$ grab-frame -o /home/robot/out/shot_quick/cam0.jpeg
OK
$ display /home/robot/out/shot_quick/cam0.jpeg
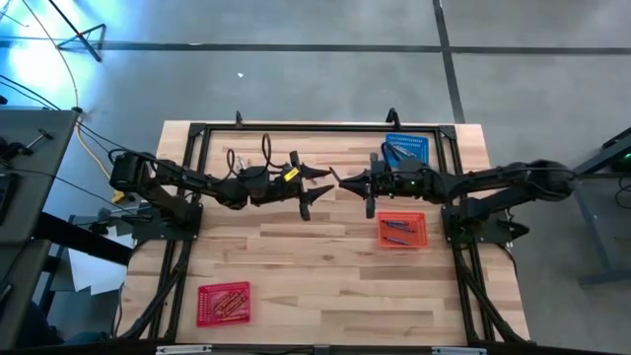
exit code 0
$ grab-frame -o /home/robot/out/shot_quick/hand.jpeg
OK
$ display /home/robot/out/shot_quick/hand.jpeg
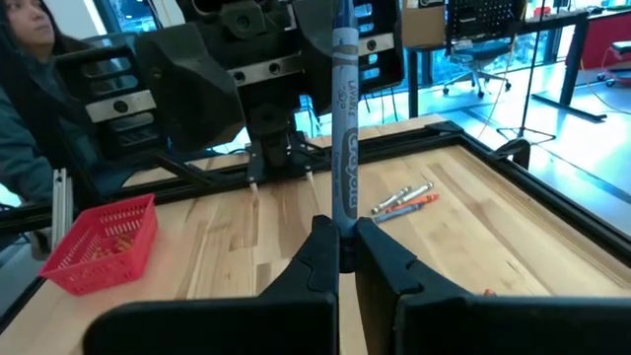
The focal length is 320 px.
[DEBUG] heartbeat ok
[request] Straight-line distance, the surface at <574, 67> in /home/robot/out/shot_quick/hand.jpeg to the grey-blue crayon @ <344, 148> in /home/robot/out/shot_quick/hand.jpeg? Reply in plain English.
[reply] The grey-blue crayon @ <344, 148> in /home/robot/out/shot_quick/hand.jpeg lies at a distance from the surface at <574, 67> in /home/robot/out/shot_quick/hand.jpeg of about 352.9 cm.
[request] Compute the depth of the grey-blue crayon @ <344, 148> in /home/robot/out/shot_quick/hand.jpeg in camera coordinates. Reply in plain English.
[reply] From where the picture was taken, the grey-blue crayon @ <344, 148> in /home/robot/out/shot_quick/hand.jpeg is about 10.0 cm away.
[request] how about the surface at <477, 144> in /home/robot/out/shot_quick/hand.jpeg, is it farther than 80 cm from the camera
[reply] No.
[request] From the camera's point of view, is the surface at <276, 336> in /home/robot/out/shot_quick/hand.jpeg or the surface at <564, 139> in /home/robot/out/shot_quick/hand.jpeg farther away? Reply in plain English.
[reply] Measured from the camera, the farther of the surface at <564, 139> in /home/robot/out/shot_quick/hand.jpeg and the surface at <276, 336> in /home/robot/out/shot_quick/hand.jpeg is the surface at <564, 139> in /home/robot/out/shot_quick/hand.jpeg.
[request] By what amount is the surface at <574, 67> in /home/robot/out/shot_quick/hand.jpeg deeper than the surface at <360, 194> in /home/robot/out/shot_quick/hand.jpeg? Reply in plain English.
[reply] Seen from the camera, the surface at <574, 67> in /home/robot/out/shot_quick/hand.jpeg lies further off than the surface at <360, 194> in /home/robot/out/shot_quick/hand.jpeg by about 218.4 cm.
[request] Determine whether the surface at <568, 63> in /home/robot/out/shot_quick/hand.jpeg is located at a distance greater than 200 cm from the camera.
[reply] Yes.
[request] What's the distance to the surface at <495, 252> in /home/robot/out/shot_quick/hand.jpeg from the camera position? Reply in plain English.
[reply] Along the camera's viewing axis, the surface at <495, 252> in /home/robot/out/shot_quick/hand.jpeg is 38.5 cm out.
